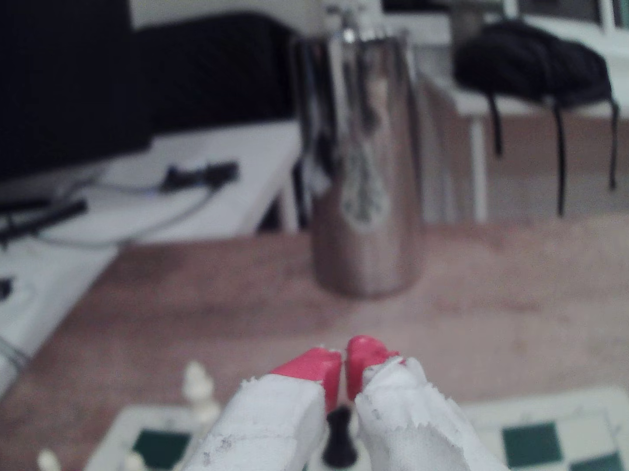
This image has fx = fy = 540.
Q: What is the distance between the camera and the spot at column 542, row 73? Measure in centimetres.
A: About 116.7 centimetres
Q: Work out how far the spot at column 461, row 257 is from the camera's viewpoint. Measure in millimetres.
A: About 508 millimetres
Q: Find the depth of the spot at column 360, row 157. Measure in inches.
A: About 16.4 inches
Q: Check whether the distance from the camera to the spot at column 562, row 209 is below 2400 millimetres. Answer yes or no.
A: Yes
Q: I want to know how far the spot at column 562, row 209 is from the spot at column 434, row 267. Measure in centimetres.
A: About 95.7 centimetres
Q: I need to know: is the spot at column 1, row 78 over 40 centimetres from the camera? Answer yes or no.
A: Yes
